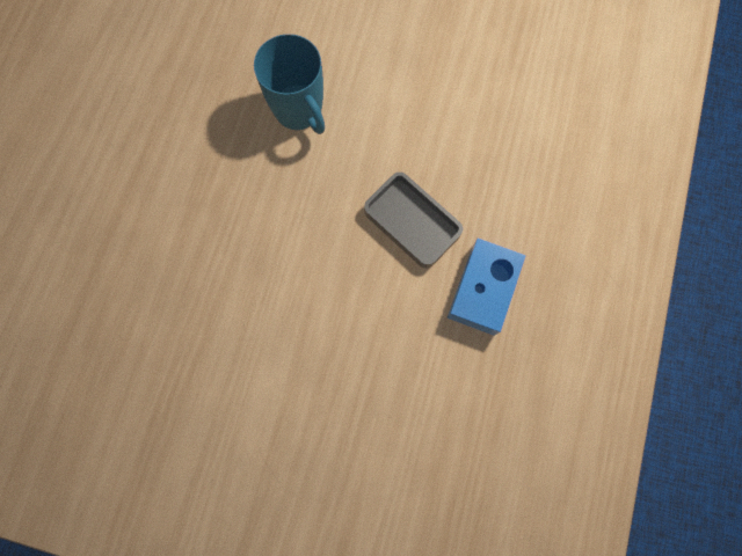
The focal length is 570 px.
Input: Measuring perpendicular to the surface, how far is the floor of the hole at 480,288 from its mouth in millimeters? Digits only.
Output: 16
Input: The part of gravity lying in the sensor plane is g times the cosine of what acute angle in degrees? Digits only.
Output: 77
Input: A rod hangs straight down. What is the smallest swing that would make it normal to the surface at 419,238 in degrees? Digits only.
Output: 0
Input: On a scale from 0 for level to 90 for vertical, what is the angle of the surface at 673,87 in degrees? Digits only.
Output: 0
